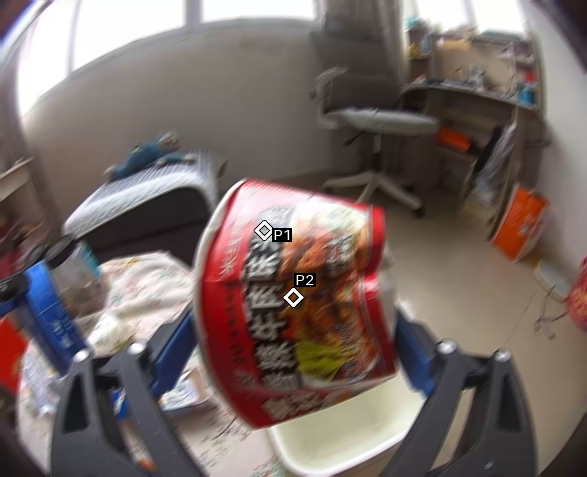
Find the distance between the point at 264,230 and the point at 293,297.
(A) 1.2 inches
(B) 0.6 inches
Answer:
A
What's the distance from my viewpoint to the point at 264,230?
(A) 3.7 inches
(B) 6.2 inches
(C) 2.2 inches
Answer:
A
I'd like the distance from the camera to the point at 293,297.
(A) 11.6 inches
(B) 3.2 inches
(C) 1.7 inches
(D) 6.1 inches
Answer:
B
